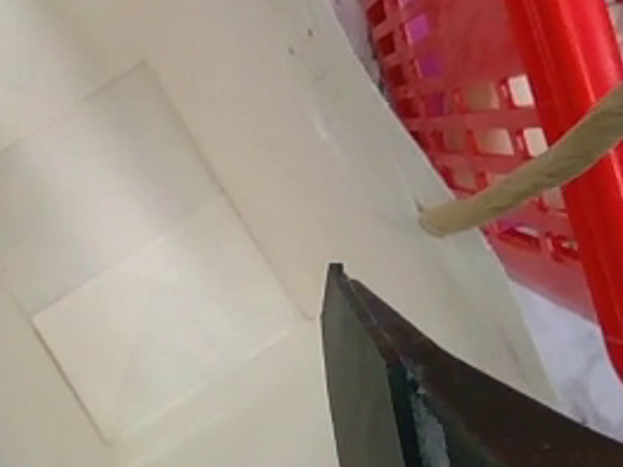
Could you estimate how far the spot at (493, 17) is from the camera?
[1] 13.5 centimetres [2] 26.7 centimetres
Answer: 2
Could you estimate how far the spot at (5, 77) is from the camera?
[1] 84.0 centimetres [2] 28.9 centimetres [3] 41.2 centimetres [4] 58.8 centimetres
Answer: 3
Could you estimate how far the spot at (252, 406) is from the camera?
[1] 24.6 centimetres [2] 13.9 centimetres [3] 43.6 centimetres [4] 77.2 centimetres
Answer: 3
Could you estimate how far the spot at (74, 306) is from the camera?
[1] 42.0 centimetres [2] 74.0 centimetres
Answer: 1
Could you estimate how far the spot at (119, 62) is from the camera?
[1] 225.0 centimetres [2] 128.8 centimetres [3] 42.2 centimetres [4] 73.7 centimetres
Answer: 3
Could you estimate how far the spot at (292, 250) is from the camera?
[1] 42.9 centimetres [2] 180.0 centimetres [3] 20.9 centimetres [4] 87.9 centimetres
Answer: 1
